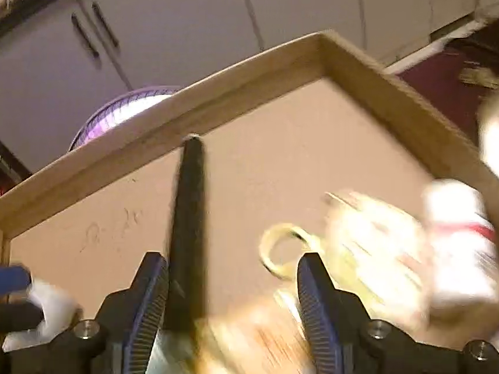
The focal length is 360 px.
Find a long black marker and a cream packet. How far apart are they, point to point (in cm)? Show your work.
Long black marker: pixel (190, 221), depth ≈ 18.5 cm
Cream packet: pixel (376, 239), depth ≈ 14.5 cm
Offset across the image ≈ 8.4 cm
Depth offset = 18.5 − 14.5 = 4.0 cm
Distance = √(offset across the image² + depth offset²) = √(8.4² + 4.0²) = 9.3 cm
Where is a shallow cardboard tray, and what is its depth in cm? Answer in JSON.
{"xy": [359, 70], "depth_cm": 21.5}
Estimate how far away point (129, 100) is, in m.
0.669
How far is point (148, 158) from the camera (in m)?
0.252
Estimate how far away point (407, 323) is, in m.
0.117
